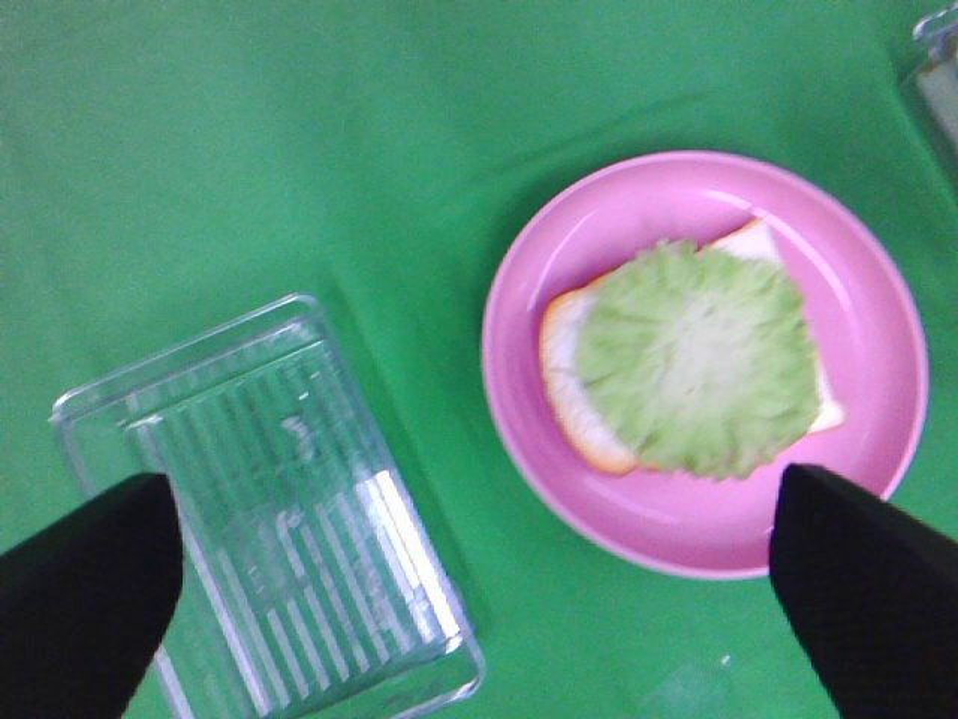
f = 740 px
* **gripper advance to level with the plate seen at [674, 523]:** 20.6 centimeters
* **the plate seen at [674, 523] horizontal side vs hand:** Right
